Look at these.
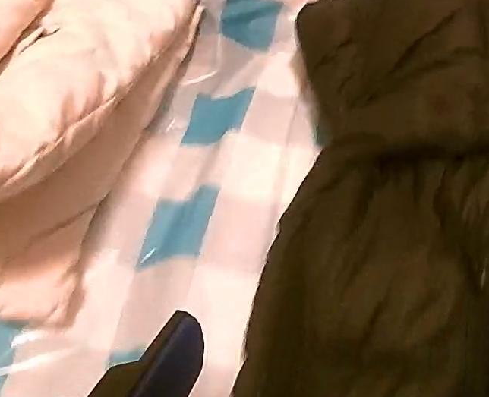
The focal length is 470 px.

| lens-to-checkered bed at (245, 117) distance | 0.337 meters |
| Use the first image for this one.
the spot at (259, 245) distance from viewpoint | 0.264 meters |
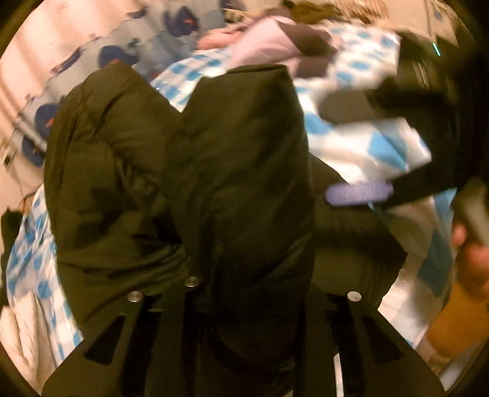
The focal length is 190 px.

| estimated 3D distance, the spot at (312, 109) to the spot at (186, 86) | 0.476 meters |
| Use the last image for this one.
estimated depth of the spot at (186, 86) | 0.535 meters |
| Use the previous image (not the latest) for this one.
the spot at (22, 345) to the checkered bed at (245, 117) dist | 0.216 meters |
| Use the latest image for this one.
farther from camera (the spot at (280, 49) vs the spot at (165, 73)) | the spot at (165, 73) |
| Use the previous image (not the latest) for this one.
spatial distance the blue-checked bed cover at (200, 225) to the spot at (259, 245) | 0.044 meters |
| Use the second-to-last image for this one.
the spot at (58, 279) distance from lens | 0.260 meters |
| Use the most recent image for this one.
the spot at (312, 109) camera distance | 0.258 meters |
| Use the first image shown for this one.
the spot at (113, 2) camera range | 0.300 meters |
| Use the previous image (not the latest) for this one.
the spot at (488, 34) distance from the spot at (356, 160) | 0.119 meters |
